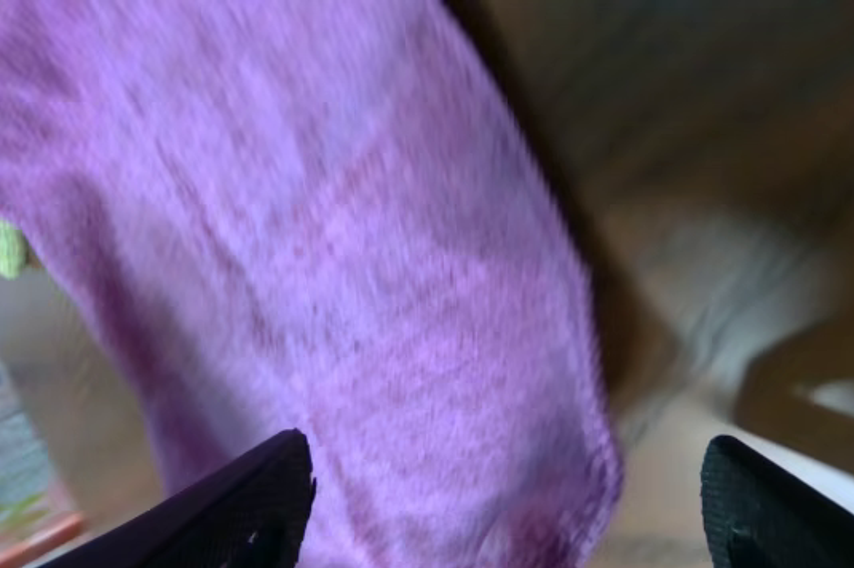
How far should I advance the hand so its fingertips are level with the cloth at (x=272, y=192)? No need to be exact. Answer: 9 centimetres
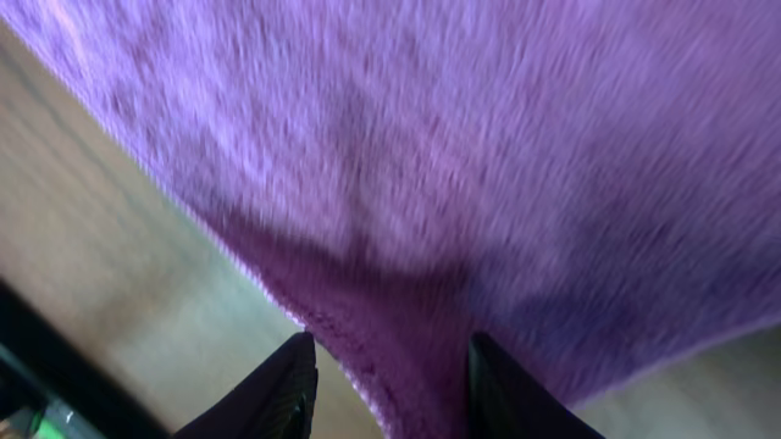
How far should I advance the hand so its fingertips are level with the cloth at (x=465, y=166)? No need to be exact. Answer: 2 centimetres
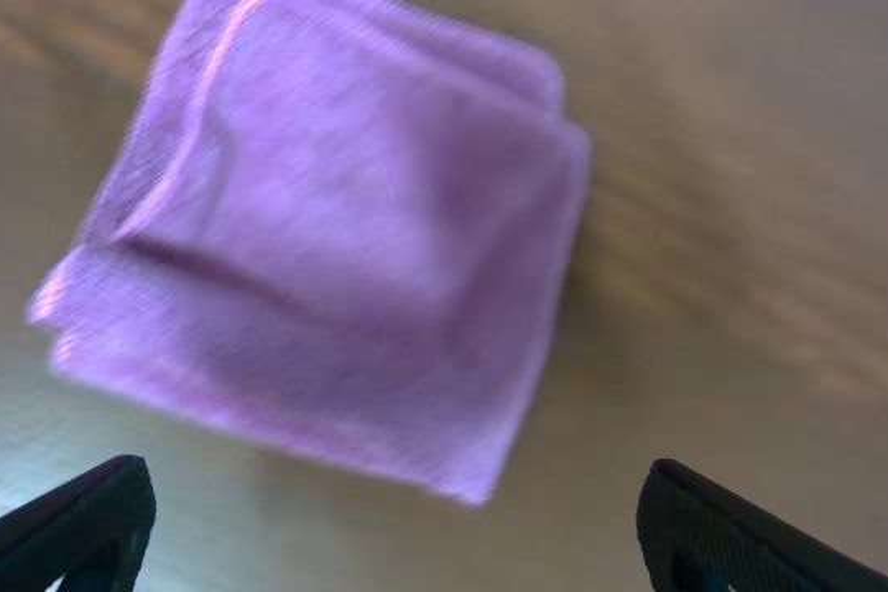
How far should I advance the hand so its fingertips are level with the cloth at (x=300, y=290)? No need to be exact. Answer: 8 centimetres
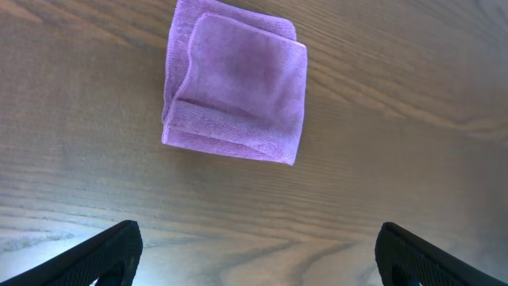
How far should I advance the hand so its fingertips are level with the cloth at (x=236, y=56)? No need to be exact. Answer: 21 centimetres
